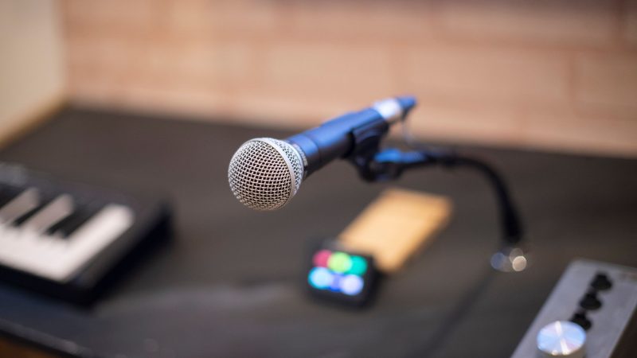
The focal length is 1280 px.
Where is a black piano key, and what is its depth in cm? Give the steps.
Pixel: (72, 222)
Endpoints: (49, 234), (100, 208)
Size in pixels = √((100 - 49)² + (234 - 208)²) = 57 px
Physical size ≈ 5.4 cm
Distance = focal length · physical size / size in pixels = 1280 · 5.4 / 57 = 121.3 cm
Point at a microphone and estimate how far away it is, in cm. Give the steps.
Pixel: (306, 153)
Endpoints: (231, 188), (414, 99)
Size in pixels = √((414 - 231)² + (188 - 99)²) = 203 px
Physical size ≈ 14.1 cm
Distance = focal length · physical size / size in pixels = 1280 · 14.1 / 203 = 88.9 cm
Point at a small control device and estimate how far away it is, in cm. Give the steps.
Pixel: (341, 274)
Endpoints: (310, 261), (373, 287)
Size in pixels = √((373 - 310)² + (287 - 261)²) = 68 px
Physical size ≈ 6.0 cm
Distance = focal length · physical size / size in pixels = 1280 · 6.0 / 68 = 112.9 cm
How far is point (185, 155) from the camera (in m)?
1.39
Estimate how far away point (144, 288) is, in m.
1.16
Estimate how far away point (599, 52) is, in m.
1.25
